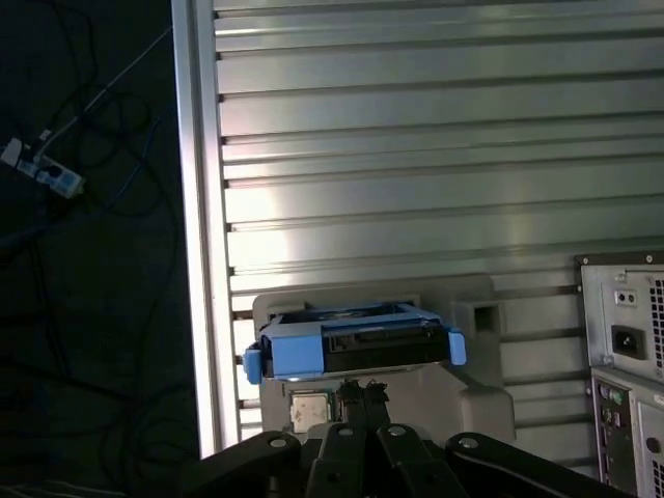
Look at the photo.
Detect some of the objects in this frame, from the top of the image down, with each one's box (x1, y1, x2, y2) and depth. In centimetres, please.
1. white power strip: [0, 138, 85, 199]; 114.2 cm
2. black cable: [0, 196, 81, 268]; 114.6 cm
3. black cable: [29, 241, 72, 377]; 113.8 cm
4. metal power supply unit: [578, 251, 664, 498]; 33.9 cm
5. blue hard drive caddy: [243, 303, 466, 384]; 21.1 cm
6. black cable: [0, 309, 46, 328]; 113.5 cm
7. black cable: [0, 359, 128, 403]; 108.9 cm
8. black cable: [131, 417, 196, 459]; 114.6 cm
9. black cable: [0, 421, 114, 440]; 114.0 cm
10. black cable: [134, 441, 198, 480]; 115.2 cm

